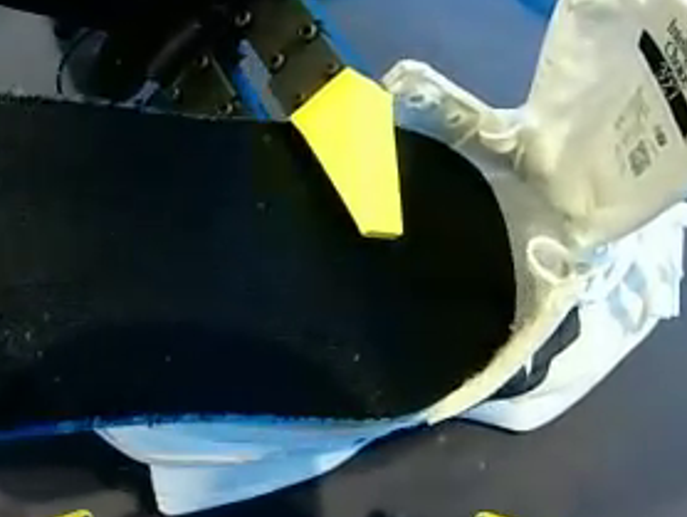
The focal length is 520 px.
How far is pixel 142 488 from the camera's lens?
17.5cm

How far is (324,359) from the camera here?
9.7 centimetres

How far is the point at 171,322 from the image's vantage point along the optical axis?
76mm

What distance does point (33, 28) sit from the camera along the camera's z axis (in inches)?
12.12

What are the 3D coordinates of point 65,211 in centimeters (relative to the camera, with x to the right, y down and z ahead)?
(-4.1, -0.8, 6.9)

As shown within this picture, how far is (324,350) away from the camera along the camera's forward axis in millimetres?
98

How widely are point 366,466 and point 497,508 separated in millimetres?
61

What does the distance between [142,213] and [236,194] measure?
0.85 inches

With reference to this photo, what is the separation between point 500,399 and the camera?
7.57 inches

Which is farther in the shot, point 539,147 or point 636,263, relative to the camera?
point 636,263

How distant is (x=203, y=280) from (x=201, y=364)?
0.047ft

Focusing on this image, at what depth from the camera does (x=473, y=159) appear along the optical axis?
16.4 cm

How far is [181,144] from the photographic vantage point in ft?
0.30

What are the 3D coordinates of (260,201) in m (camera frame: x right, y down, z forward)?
(-0.016, -0.011, 0.101)

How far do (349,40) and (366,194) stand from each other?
260 millimetres

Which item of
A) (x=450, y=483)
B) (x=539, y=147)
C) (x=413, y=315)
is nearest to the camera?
(x=413, y=315)

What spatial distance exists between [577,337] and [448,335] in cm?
8.9

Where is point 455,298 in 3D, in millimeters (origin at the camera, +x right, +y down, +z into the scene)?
(29, 10, 135)

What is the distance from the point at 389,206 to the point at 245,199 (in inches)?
1.57

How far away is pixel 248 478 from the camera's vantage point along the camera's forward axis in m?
0.17

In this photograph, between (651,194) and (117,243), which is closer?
(117,243)

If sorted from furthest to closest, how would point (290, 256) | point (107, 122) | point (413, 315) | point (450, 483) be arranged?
point (450, 483) → point (413, 315) → point (290, 256) → point (107, 122)

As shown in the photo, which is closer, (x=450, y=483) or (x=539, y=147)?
(x=539, y=147)
